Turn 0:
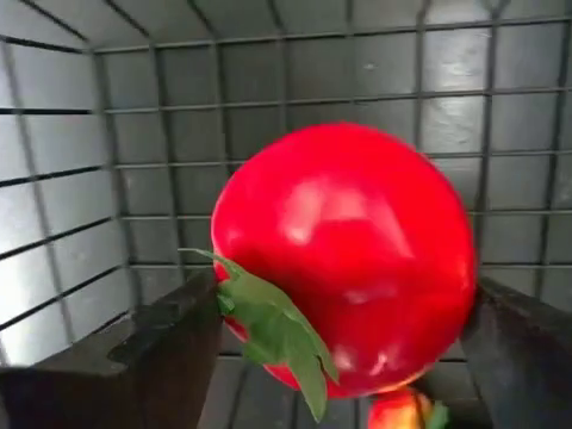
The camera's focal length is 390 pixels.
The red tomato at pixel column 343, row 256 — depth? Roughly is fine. Approximately 76 mm
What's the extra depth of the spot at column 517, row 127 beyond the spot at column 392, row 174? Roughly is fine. Approximately 71 mm
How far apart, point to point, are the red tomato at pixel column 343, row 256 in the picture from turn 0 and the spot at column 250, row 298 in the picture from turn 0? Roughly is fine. Approximately 22 mm
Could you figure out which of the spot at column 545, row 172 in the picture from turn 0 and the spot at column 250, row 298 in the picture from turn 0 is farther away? The spot at column 545, row 172 in the picture from turn 0
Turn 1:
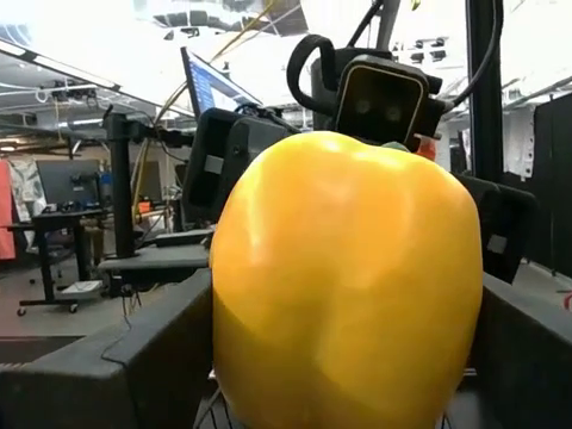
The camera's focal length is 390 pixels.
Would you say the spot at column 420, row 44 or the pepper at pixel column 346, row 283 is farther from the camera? The spot at column 420, row 44
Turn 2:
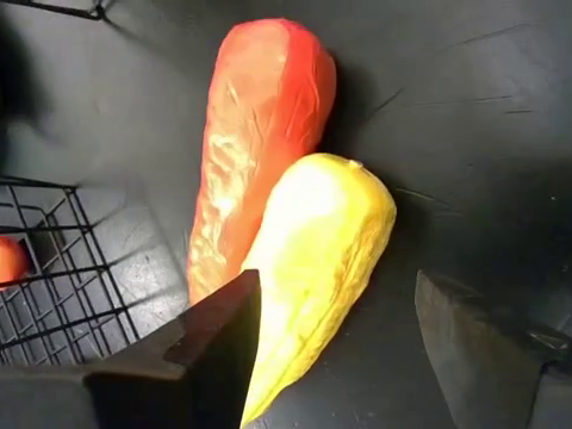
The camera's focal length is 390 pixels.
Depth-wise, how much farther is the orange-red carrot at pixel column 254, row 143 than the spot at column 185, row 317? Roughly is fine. Approximately 44 mm
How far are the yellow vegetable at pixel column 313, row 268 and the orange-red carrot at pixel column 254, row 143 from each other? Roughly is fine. Approximately 42 mm
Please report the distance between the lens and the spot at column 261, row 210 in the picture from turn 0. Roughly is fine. Approximately 83 mm
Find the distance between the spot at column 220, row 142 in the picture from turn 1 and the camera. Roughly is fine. Approximately 211 mm
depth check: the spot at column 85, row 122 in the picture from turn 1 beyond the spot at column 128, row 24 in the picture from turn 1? Yes
